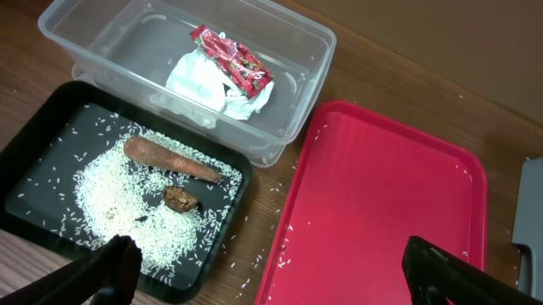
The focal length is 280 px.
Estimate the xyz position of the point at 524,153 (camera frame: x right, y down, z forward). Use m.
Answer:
(0.452, 0.001, 0.487)

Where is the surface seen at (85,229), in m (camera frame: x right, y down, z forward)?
(-0.225, 0.092, 0.328)

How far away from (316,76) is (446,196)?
0.281 meters

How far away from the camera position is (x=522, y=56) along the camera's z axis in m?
0.436

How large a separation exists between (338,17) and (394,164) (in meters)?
0.291

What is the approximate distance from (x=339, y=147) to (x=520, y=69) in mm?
337

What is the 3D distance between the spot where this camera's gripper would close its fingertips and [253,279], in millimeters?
279

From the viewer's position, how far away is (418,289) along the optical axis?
0.281ft

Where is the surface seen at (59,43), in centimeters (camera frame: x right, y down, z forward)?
(-24.6, -12.7, 31.5)

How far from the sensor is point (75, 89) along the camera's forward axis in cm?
35.8

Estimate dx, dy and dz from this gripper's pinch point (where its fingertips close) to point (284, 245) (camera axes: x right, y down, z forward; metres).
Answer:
(0.018, 0.087, 0.266)

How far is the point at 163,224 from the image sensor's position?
34.5cm

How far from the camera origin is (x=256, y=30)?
421 millimetres

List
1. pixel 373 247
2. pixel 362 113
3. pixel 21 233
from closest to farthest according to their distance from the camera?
pixel 21 233 < pixel 373 247 < pixel 362 113

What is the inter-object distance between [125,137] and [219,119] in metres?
0.156

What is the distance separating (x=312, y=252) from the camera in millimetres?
365

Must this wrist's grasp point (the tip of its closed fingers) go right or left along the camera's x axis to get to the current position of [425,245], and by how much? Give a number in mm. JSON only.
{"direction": "right", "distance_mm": 48}

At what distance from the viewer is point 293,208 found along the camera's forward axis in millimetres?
380

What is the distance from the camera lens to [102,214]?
13.24 inches

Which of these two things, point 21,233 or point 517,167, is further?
point 517,167

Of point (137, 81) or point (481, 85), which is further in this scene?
point (481, 85)

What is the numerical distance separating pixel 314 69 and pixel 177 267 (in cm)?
33.5

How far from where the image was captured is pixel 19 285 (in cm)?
30.2

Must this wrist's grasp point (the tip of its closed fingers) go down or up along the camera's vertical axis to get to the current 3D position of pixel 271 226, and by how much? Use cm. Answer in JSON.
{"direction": "down", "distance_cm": 6.5}

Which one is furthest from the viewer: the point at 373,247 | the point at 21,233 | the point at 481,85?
the point at 481,85

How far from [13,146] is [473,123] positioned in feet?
2.253

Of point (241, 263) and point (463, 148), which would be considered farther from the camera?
point (463, 148)
